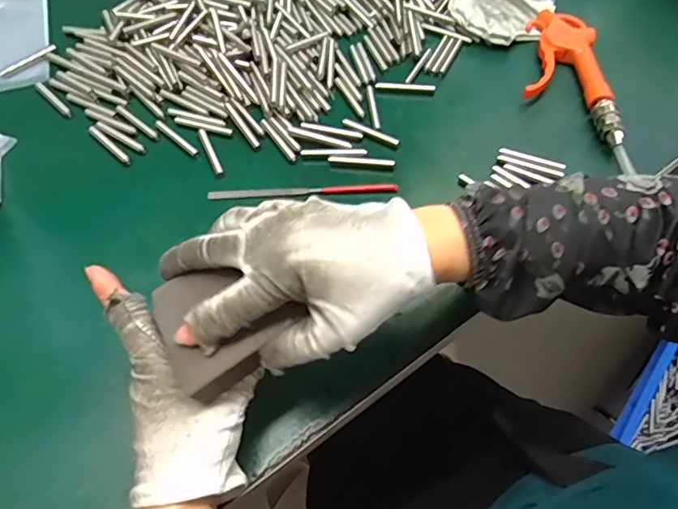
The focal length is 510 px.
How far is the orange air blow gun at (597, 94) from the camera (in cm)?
50.3
